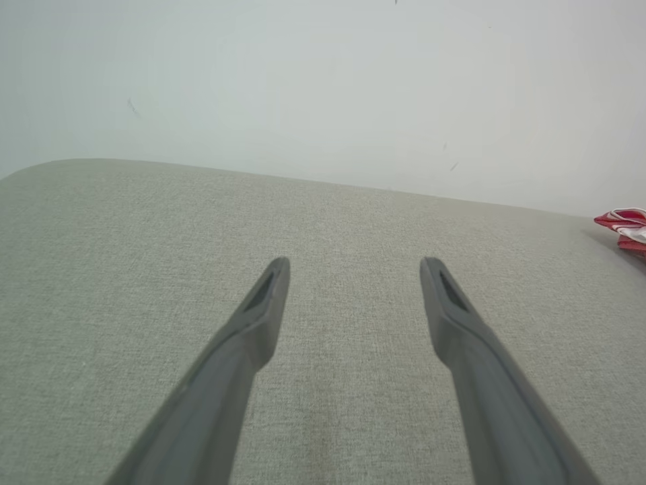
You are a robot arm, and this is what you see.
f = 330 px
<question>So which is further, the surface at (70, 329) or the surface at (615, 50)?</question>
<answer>the surface at (615, 50)</answer>
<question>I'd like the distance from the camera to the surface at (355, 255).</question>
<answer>0.294 m</answer>
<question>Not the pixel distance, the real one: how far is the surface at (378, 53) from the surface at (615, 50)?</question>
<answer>0.436 m</answer>
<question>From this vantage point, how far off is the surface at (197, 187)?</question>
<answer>0.376 m</answer>
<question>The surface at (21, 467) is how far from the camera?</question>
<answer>0.152 m</answer>
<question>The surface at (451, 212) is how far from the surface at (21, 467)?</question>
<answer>0.423 m</answer>
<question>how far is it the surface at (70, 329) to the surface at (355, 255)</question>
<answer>0.205 m</answer>
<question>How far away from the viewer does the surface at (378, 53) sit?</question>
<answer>0.507 m</answer>
